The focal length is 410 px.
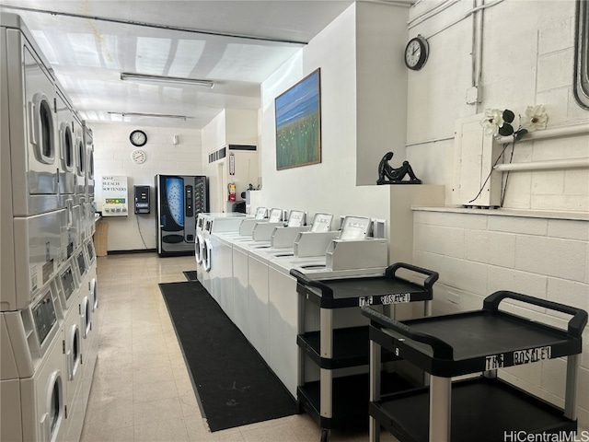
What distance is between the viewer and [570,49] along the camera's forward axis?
206 centimetres

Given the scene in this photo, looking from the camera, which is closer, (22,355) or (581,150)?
(22,355)

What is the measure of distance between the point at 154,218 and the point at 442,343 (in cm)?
899

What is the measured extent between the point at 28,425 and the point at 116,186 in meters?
8.30

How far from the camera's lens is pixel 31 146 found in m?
1.40

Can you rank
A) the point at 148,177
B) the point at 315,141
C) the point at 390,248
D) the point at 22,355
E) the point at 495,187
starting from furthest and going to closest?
the point at 148,177 → the point at 315,141 → the point at 390,248 → the point at 495,187 → the point at 22,355

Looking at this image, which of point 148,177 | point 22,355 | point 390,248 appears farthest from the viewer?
point 148,177

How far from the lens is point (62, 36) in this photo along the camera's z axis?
3951mm

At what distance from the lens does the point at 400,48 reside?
11.0 ft

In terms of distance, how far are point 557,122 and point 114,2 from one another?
10.7 feet

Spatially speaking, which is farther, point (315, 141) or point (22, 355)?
point (315, 141)

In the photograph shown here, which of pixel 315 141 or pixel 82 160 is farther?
pixel 315 141

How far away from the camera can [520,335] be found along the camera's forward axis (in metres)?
1.64

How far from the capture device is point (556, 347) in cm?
151

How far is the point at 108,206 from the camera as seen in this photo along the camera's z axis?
893cm

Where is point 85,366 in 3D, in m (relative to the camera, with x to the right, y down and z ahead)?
(-1.32, 0.92, 2.58)

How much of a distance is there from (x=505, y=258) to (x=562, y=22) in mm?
1242

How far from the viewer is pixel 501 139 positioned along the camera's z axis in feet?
7.86

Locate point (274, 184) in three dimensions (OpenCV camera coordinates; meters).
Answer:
(-0.26, -0.47, 5.29)

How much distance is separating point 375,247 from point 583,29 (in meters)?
1.63

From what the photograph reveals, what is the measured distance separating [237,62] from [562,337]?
4.29 meters

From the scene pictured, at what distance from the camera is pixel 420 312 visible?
2895 mm

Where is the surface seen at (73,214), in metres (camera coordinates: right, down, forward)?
(-1.24, -0.04, 2.29)
